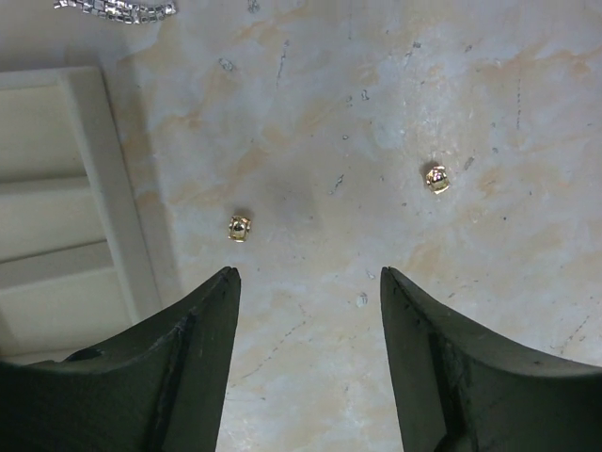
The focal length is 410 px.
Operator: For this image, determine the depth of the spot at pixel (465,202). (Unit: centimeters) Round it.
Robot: about 19 cm
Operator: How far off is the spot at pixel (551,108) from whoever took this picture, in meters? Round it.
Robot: about 0.18 m
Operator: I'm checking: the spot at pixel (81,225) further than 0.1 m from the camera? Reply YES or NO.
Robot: YES
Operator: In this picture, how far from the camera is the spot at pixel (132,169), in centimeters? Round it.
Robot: about 18 cm
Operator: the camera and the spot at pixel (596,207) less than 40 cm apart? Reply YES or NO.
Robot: YES
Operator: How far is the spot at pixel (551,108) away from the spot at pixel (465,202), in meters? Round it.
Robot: about 0.06 m
